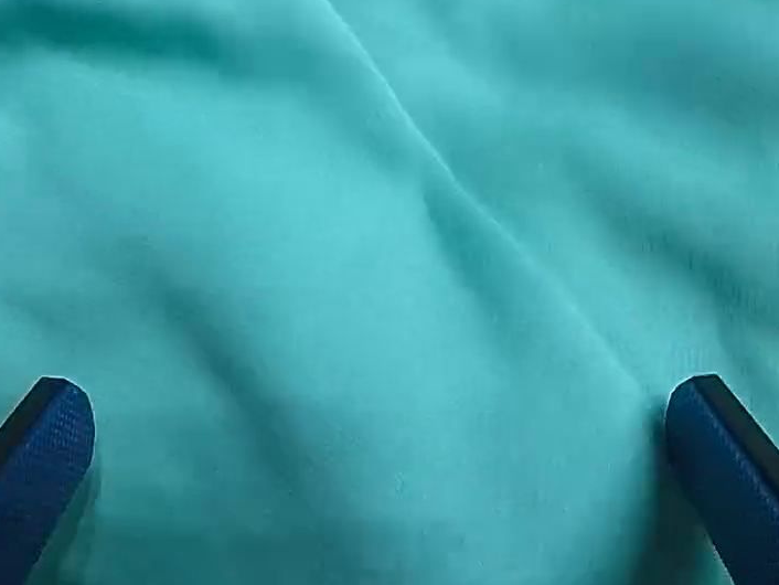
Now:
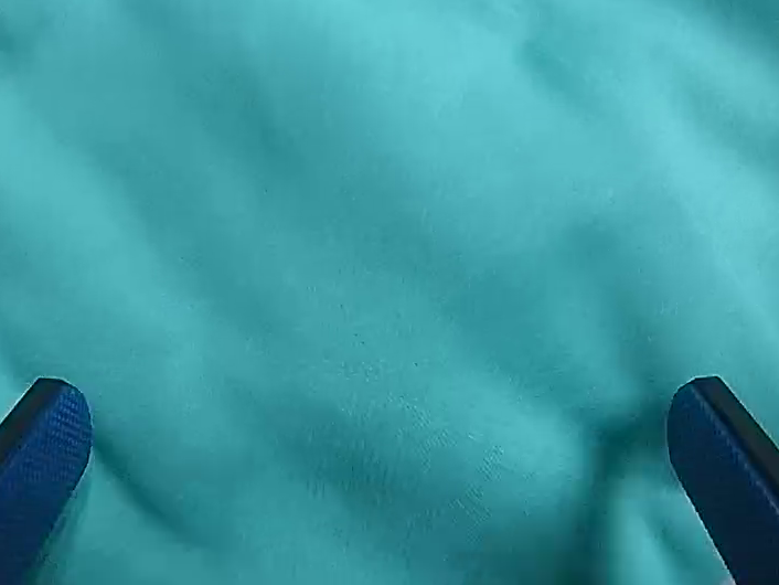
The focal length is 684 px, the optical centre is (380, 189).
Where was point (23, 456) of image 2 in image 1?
on the gripper
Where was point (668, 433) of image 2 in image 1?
on the gripper
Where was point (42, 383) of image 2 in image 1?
on the gripper
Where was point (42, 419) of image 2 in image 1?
on the gripper
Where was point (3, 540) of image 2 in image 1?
on the gripper
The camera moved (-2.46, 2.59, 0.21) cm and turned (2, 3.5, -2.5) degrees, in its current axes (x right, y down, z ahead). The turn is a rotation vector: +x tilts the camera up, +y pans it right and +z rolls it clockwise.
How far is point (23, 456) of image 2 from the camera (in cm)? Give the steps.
Same point in image 1: it moves with the camera, so can't triangulate
Depth ≈ 8.3 cm
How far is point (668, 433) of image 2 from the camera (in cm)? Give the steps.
Same point in image 1: it moves with the camera, so can't triangulate
Depth ≈ 10.7 cm
